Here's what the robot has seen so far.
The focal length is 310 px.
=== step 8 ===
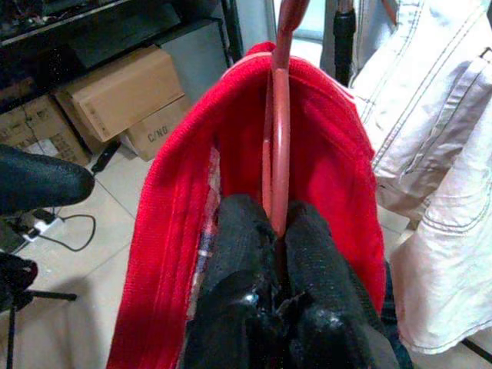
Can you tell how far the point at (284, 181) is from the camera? 0.089 m.
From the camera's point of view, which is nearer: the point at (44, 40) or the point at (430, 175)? The point at (430, 175).
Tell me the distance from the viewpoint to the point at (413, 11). 0.293 m.
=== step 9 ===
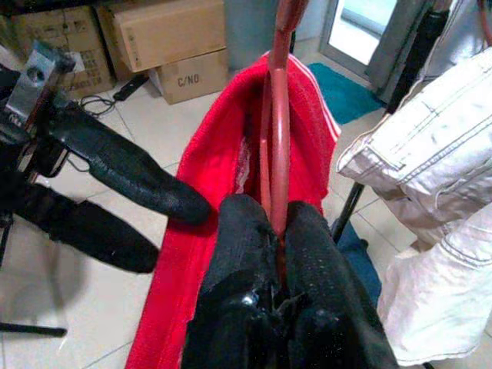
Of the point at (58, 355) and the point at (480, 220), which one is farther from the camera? The point at (58, 355).
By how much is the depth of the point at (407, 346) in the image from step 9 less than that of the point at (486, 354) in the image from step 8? 0.305 m.
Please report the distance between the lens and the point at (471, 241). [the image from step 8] 0.336 m.
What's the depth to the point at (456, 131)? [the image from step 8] 0.289 m.
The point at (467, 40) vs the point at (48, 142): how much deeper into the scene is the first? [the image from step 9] 0.267 m.
